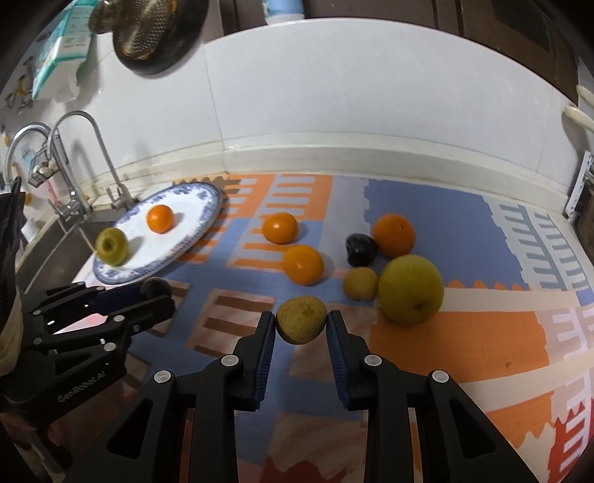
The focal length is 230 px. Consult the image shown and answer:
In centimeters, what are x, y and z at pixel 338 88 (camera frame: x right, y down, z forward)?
(5.3, -23.3, 25.4)

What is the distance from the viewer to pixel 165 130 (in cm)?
34.0

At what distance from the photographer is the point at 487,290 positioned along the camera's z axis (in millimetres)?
160

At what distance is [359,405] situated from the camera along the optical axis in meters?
0.06

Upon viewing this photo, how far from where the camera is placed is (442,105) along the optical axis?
22.8cm

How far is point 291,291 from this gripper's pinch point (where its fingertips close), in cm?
5.9

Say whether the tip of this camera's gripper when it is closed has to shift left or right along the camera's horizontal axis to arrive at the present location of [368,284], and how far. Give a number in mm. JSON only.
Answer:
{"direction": "right", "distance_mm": 48}

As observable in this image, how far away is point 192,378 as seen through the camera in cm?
6.7

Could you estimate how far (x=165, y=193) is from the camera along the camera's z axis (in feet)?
1.11

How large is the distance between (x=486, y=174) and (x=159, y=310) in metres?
0.45

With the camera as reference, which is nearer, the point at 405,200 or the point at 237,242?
the point at 237,242

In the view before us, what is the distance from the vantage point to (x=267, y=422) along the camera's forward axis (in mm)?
114

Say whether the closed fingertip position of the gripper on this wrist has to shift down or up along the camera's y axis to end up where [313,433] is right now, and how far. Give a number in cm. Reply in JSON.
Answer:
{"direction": "down", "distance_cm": 7.1}

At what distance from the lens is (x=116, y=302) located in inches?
4.95

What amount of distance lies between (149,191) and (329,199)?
38.3cm

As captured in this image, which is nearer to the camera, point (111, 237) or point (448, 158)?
point (111, 237)

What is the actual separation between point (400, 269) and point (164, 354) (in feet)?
0.63

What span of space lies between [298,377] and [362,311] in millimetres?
69

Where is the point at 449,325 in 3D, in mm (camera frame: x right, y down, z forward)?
(117, 55, 146)

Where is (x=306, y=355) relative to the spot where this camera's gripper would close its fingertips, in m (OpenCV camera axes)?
(0.003, 0.032, 0.017)

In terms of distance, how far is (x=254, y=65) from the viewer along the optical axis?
0.797ft

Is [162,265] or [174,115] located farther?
[174,115]

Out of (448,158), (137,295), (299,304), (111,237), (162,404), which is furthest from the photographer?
(448,158)

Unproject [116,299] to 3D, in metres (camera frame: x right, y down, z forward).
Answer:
(-0.136, 0.032, 0.125)

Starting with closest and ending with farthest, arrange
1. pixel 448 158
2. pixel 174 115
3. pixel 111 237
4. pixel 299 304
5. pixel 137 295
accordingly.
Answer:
pixel 299 304
pixel 137 295
pixel 111 237
pixel 448 158
pixel 174 115

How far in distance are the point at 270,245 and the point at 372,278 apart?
0.364 feet

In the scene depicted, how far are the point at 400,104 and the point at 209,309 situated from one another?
34.5cm
